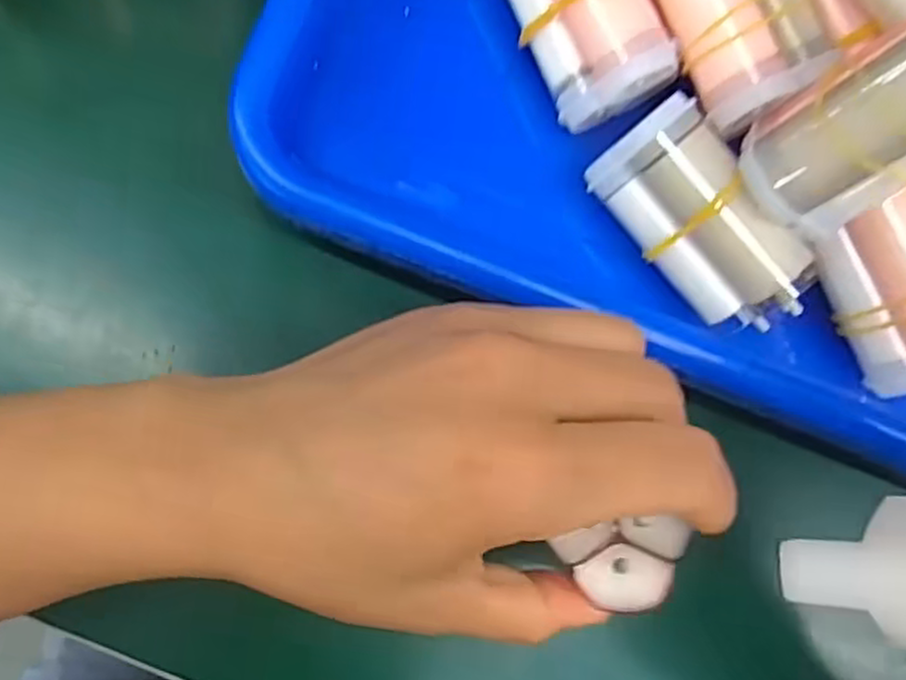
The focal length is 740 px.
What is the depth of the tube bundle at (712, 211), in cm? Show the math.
Edge pixels: (637, 122), (794, 314)
Real size ≈ 7.1 cm
Apparent size = √((794 − 637)² + (314 − 122)²) = 248 px
Depth = focal length × real size ÷ apparent size = 740 × 7.1 ÷ 248 = 21.2 cm
